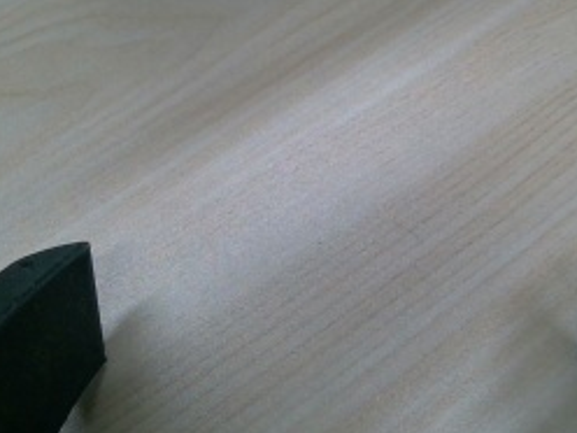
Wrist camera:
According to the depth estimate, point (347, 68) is 13.5cm from the camera.
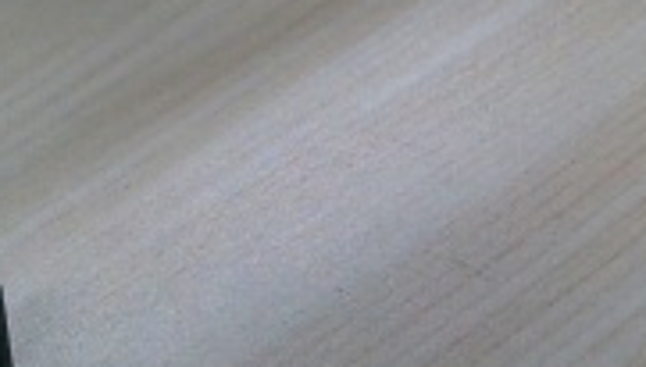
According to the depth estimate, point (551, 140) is 12.5cm from the camera.
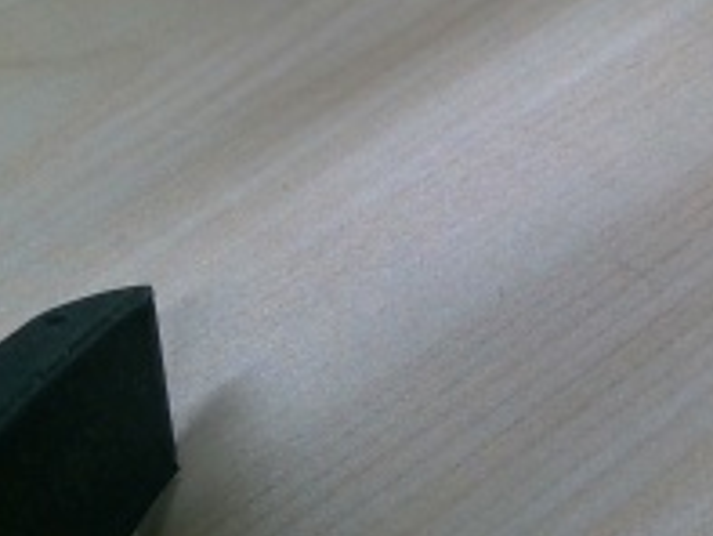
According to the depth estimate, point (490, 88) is 12.6cm from the camera.
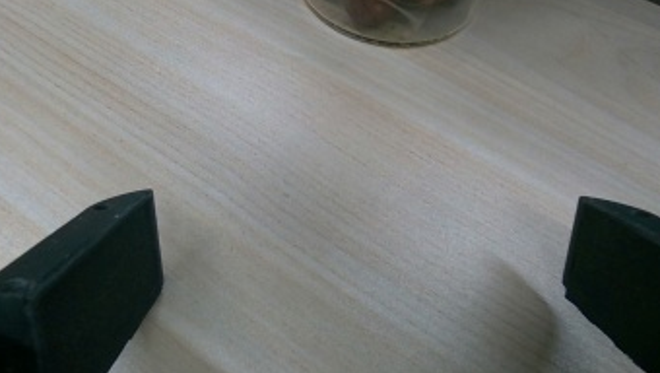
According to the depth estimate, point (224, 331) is 9.3cm from the camera.
